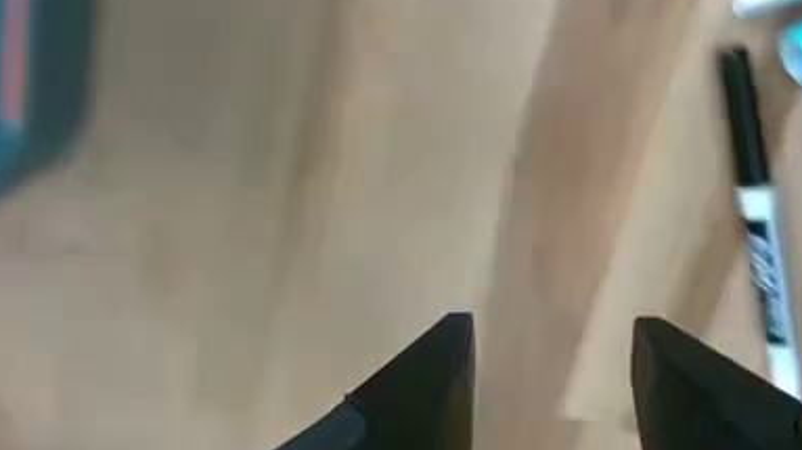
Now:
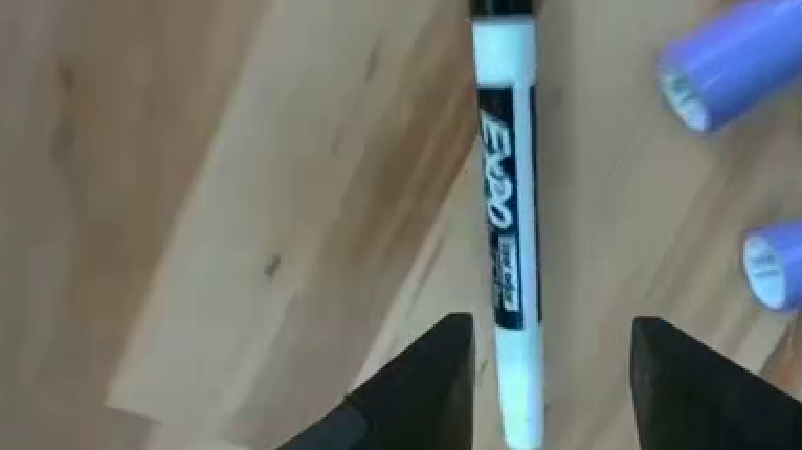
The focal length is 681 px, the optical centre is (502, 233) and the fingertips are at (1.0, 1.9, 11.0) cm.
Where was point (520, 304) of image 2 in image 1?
[783, 331]
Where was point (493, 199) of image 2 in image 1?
[760, 276]
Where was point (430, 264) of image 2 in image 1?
[725, 313]
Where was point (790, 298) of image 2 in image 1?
out of view
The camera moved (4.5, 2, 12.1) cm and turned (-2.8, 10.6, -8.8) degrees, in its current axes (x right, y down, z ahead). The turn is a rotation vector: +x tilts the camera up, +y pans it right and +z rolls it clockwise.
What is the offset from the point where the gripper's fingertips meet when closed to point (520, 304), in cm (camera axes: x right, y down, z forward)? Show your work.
Same point in image 1: (783, 331)
Lens distortion: small
Corrected for the turn = (783, 331) rotated by (2.8, -10.6, 8.8) degrees = (629, 323)
Shift in x = 629 - 520 = 109 px
Pixels from centre = 629 - 502 = 127 px
Depth = (focal length · move right - pixels from centre · move ahead) / shift = (681 · 4.5 - 127 · 12.1) / 109 = (3064.5 - 1536.7) / 109 = 1527.8 / 109 = 14.0 cm
Right of the camera = (x - centre x) · depth / focal length = (520 - 502) · 14.0 / 681 = 0.4 cm
Down from the camera = (y - centre y) · depth / focal length = (304 - 233) · 14.0 / 681 = 1.5 cm
Offset = (right, down, depth) - fingertips = (0.4, 1.5, 14.0) - (1.0, 1.9, 11.0) = (-0.6, -0.4, 3.0) cm
Between the fingers? no
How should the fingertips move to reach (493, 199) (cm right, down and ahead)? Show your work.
Same point in image 1: (760, 276)
Lens distortion: small
Corrected for the turn = (760, 276) rotated by (2.8, -10.6, 8.8) degrees = (617, 269)
Shift in x = 617 - 493 = 124 px
Pixels from centre = 617 - 502 = 115 px
Depth = (focal length · move right - pixels from centre · move ahead) / shift = (681 · 4.5 - 115 · 12.1) / 124 = (3064.5 - 1391.5) / 124 = 1673 / 124 = 13.5 cm
Right of the camera = (x - centre x) · depth / focal length = (493 - 502) · 13.5 / 681 = -0.2 cm
Down from the camera = (y - centre y) · depth / focal length = (199 - 233) · 13.5 / 681 = -0.7 cm
Offset = (right, down, depth) - fingertips = (-0.2, -0.7, 13.5) - (1.0, 1.9, 11.0) = (-1.2, -2.6, 2.5) cm
Between the fingers? no
